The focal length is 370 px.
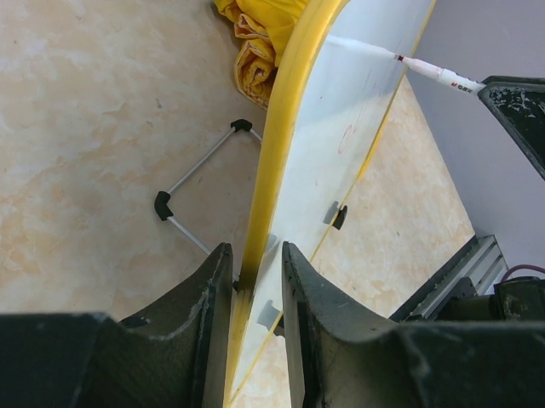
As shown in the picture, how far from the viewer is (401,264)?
0.534 m

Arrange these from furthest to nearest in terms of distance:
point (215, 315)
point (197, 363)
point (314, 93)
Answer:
1. point (314, 93)
2. point (215, 315)
3. point (197, 363)

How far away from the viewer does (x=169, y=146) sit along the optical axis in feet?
1.101

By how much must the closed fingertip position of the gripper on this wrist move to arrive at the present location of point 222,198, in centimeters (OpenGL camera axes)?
(-4.3, 2.5, -21.1)

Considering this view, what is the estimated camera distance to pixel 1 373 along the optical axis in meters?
0.029

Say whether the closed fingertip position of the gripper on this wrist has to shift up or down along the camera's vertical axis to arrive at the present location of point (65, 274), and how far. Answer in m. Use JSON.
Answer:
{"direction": "down", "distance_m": 0.030}

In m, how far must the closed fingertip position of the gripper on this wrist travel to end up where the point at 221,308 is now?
0.048

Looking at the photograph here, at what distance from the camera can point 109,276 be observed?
0.878 ft

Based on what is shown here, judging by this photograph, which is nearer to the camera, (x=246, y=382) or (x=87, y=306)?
(x=87, y=306)

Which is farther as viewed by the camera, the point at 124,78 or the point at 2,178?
the point at 124,78

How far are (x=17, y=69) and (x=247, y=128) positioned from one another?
0.711 feet

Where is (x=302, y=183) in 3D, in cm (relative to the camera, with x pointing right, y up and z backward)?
(1.3, 0.9, -15.8)

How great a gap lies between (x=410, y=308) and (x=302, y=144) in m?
0.459

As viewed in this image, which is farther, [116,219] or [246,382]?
[246,382]

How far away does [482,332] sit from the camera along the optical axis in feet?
0.110

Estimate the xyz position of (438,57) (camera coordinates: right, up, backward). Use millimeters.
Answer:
(350, 310, -786)

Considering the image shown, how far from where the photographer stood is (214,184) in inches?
14.13

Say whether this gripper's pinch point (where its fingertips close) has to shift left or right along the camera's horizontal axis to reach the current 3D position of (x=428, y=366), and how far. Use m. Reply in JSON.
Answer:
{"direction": "right", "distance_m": 0.020}

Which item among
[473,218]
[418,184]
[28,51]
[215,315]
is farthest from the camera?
[473,218]

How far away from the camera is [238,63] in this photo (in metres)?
0.412

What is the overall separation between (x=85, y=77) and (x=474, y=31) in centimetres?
74.1

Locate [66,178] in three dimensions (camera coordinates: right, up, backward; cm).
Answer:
(-15.5, 1.9, -26.8)

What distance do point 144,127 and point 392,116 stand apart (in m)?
0.483

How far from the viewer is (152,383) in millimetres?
49

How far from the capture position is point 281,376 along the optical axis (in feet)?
1.120

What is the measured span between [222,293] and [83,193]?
214mm

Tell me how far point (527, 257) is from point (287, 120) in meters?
0.843
